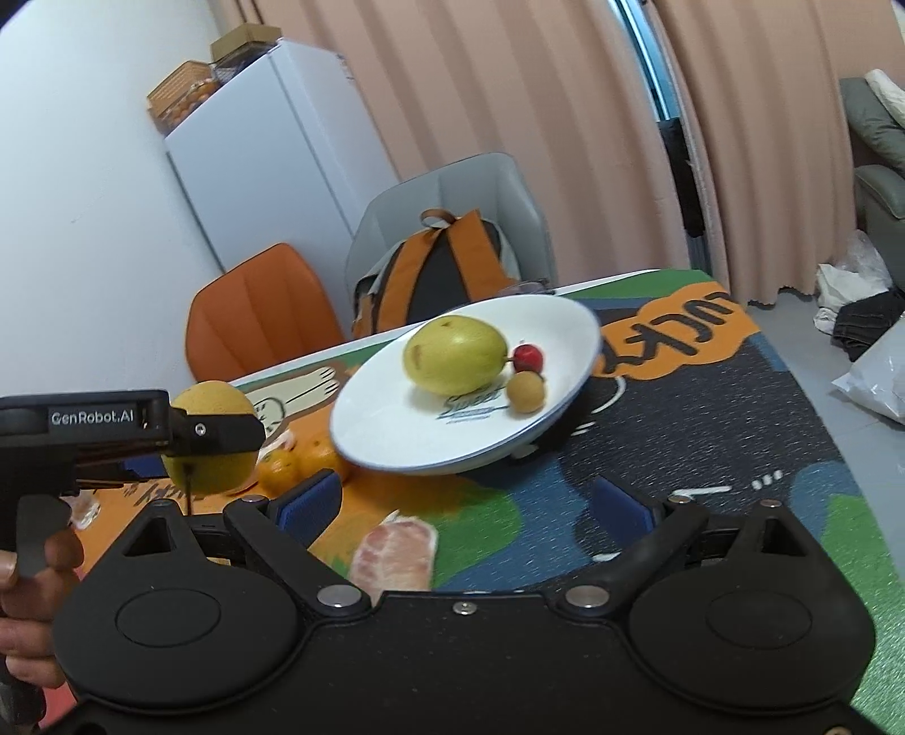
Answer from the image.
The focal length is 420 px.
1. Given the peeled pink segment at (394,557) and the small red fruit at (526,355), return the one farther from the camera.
The small red fruit.
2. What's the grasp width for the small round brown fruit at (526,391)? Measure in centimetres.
2.5cm.
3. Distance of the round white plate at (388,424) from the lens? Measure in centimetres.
31.6cm.
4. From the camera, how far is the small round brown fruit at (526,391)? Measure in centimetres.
26.9cm.
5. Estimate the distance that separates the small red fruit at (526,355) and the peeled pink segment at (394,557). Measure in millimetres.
171mm.
